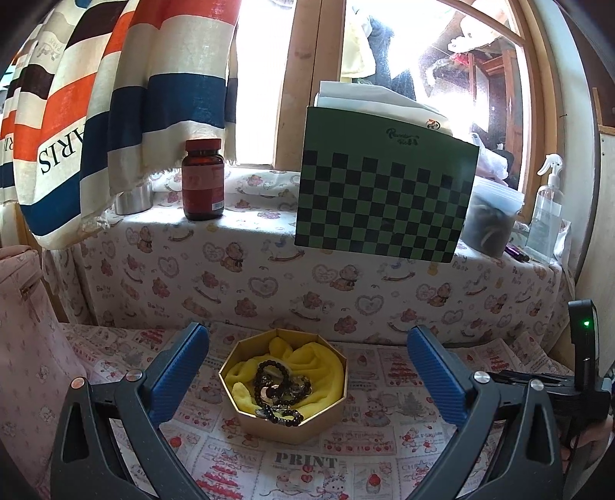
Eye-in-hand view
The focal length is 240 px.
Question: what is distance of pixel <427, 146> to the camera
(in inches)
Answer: around 7.0 inches

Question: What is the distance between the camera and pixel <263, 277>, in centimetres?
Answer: around 27.7 centimetres

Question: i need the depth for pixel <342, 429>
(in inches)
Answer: around 7.3 inches

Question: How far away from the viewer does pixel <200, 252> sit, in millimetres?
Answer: around 269 millimetres

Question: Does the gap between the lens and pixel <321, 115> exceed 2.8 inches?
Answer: yes

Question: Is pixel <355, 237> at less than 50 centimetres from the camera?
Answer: yes

